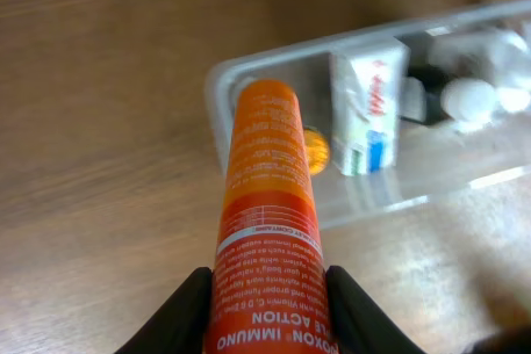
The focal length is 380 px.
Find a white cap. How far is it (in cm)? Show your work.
Location: (469, 100)
Edges: (467, 121), (470, 79)
Size in the image = √((470 - 467)² + (121 - 79)²) = 42 px
Real size ≈ 2.9 cm
Distance from the camera = focal length · real size / size in the image = 380 · 2.9 / 42 = 26.2 cm
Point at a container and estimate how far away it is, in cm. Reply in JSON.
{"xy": [453, 159], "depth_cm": 39.9}
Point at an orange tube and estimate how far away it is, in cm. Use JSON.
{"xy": [270, 324], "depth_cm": 6.6}
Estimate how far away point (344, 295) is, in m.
0.076
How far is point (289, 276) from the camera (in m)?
0.076
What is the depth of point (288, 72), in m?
0.354
